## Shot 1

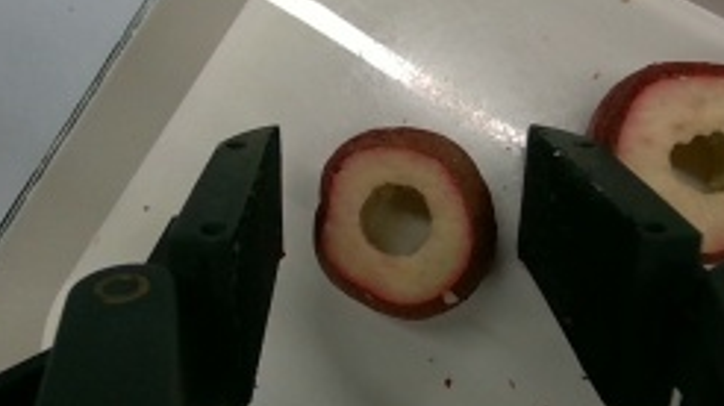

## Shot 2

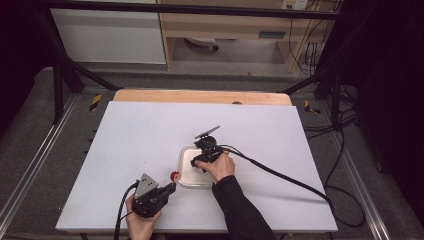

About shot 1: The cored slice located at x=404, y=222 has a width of 27 millimeters.
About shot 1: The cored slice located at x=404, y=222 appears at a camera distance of 101 millimeters.
